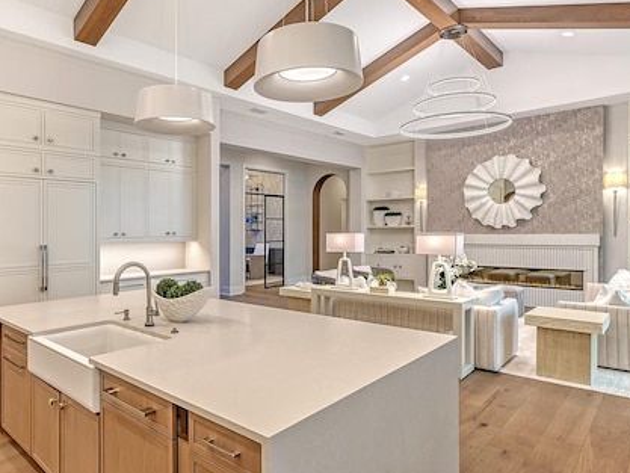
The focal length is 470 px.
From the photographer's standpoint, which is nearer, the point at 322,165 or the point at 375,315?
the point at 375,315

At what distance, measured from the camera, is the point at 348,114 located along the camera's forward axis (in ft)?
27.0

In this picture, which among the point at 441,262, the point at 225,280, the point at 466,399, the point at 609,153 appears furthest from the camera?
the point at 225,280

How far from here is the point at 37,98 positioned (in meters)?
4.08

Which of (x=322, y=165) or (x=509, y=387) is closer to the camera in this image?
(x=509, y=387)

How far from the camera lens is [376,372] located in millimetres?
1621

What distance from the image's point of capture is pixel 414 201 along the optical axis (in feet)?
30.4

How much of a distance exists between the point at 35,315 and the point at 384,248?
7.98m

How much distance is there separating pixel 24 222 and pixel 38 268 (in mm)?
442

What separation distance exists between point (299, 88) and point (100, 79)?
3.36m

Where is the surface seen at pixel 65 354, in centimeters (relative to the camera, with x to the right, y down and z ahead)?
(-104, 49, 186)

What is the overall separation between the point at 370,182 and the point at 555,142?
135 inches

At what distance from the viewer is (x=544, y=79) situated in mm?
7380

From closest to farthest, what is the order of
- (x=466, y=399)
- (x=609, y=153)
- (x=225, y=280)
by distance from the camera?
(x=466, y=399)
(x=609, y=153)
(x=225, y=280)

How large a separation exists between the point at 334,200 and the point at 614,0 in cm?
751

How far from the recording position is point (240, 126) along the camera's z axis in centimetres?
678

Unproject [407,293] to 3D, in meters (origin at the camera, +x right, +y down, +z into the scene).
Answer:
(0.85, 0.54, 4.55)

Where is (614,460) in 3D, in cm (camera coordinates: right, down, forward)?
(161, 121, 278)

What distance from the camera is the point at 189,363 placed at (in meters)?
1.67

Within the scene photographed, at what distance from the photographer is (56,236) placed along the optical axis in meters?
4.29

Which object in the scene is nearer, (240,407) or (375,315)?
(240,407)

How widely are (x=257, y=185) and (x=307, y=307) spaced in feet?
16.2

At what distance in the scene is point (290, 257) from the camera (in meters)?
10.4
